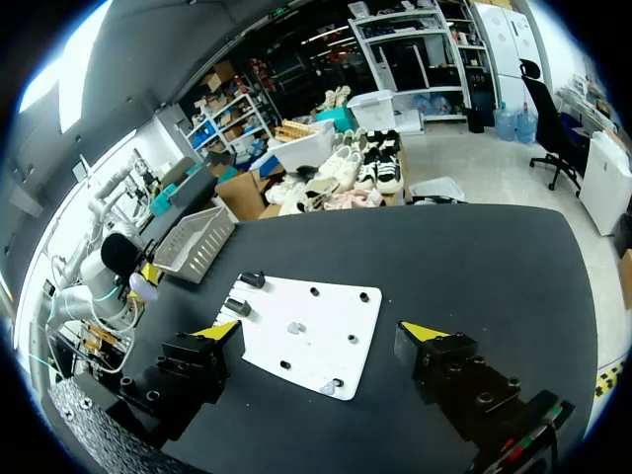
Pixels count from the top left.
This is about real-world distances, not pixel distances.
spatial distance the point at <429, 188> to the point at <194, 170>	11.2ft
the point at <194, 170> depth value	9.5ft
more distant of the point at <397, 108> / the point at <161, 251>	the point at <397, 108>
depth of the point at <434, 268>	0.9ft
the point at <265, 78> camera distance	8.5ft
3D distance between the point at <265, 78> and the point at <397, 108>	7.4ft
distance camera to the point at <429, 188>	4.7ft
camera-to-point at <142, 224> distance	7.3ft
